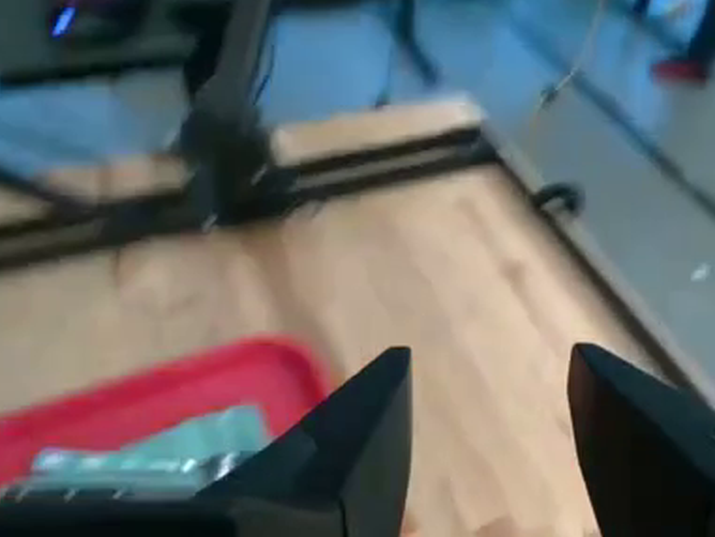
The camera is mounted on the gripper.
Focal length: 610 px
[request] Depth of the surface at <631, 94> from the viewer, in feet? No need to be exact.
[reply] 9 feet
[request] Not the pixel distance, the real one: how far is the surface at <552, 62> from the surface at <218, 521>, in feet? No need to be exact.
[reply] 11 feet
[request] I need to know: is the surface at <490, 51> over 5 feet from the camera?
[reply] yes
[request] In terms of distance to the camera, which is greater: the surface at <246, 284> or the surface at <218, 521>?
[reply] the surface at <246, 284>
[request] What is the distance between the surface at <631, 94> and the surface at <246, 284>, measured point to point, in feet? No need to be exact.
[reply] 9 feet
